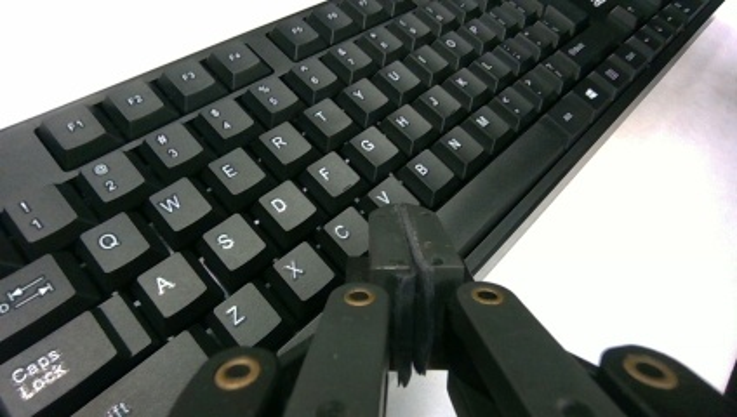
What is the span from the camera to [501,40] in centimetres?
18.1

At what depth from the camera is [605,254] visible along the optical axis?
153 mm

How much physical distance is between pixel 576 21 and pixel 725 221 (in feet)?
0.400

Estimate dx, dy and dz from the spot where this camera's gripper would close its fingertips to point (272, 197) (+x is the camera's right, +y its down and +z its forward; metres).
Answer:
(-0.039, -0.011, 0.001)

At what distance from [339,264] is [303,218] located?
18 mm

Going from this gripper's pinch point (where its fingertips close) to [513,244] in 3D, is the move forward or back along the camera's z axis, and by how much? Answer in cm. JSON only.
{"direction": "forward", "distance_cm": 3.1}

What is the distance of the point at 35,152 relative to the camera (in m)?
0.109

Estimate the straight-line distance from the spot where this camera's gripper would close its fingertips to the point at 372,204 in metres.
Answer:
0.014

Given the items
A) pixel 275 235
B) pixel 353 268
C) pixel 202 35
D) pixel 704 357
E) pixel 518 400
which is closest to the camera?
pixel 518 400

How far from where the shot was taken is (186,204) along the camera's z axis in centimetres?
10.8

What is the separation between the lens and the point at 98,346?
0.088m

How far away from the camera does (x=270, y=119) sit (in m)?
0.128

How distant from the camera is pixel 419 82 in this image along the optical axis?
15.1 cm

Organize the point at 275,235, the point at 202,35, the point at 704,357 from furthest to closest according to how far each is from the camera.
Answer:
the point at 202,35
the point at 704,357
the point at 275,235

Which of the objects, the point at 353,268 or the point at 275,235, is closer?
the point at 353,268

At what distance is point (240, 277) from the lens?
10.4 centimetres

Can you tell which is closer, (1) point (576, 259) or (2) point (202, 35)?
(1) point (576, 259)

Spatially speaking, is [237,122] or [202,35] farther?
[202,35]

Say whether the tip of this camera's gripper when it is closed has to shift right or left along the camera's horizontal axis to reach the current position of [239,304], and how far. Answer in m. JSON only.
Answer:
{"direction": "left", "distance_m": 0.043}

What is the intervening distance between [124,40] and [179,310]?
0.133 meters

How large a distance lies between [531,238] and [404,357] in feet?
0.308

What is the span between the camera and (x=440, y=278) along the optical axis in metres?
0.075

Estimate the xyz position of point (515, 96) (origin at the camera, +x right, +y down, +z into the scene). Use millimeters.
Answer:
(62, -48, 160)

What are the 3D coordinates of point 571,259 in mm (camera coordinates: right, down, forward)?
(80, 20, 149)

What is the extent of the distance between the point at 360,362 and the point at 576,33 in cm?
21.7

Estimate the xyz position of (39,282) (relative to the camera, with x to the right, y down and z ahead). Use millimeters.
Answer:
(-81, 18, 92)
